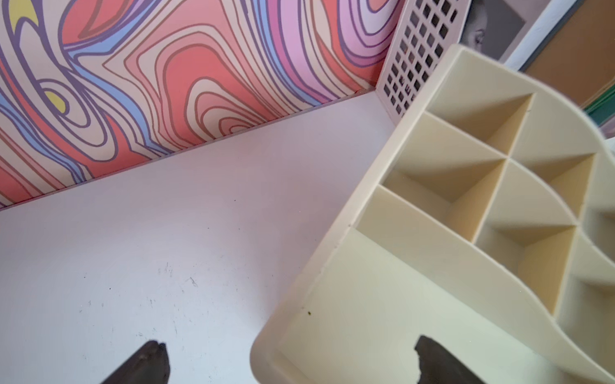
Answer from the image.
* **point (551, 297) observed depth (inches):** 5.5
* **point (240, 289) observed depth (inches):** 14.8
* **point (206, 378) observed depth (inches):** 12.8
